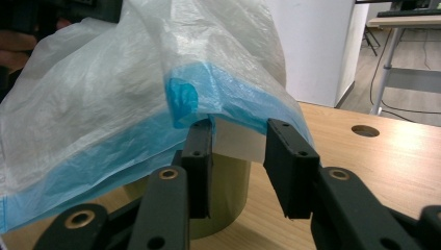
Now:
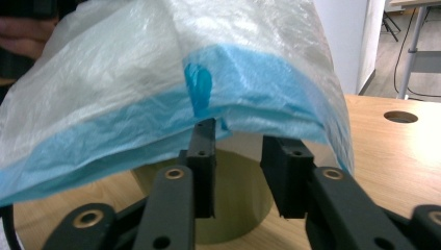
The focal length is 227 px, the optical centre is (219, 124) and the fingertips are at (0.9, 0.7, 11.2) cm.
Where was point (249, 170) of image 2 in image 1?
[225, 172]
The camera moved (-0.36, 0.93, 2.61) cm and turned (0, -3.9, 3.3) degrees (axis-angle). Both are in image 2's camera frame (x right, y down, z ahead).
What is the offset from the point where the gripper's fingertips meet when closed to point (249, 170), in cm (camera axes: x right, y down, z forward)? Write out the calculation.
In image 1: (225, 172)
Lens distortion: small
Corrected for the turn = (225, 172) rotated by (0, 3.9, -3.3) degrees = (243, 171)
Shift in x = 243 - 249 = -6 px, too small to triangulate
Depth ≈ 21.0 cm
Right of the camera = (x - centre x) · depth / focal length = (249 - 219) · 21.0 / 227 = 2.8 cm
Down from the camera = (y - centre y) · depth / focal length = (170 - 124) · 21.0 / 227 = 4.3 cm
Offset = (right, down, depth) - fingertips = (2.8, 4.3, 21.0) - (0.9, 0.7, 11.2) = (1.9, 3.6, 9.8) cm
Between the fingers? no
